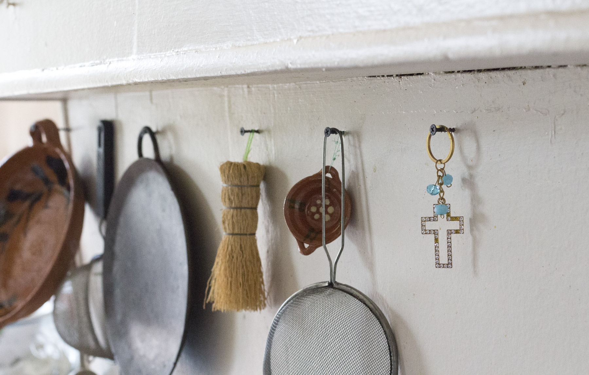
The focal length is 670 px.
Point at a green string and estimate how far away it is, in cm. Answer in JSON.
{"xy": [334, 153], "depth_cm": 58.4}
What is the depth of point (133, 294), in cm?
74.6
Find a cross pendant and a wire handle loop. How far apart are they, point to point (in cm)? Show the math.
Cross pendant: pixel (447, 235), depth: about 52.0 cm
Wire handle loop: pixel (343, 199), depth: about 56.4 cm
Offset in the image plane: about 8.2 cm
Depth offset = 56.4 - 52.0 = 4.4 cm
Straight-line distance = sqrt(offset in the image plane^2 + depth offset^2) = sqrt(8.2^2 + 4.4^2) = 9.3 cm
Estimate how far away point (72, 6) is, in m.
0.622
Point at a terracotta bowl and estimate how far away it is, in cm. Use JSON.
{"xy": [312, 210], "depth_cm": 59.1}
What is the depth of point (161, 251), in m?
0.715
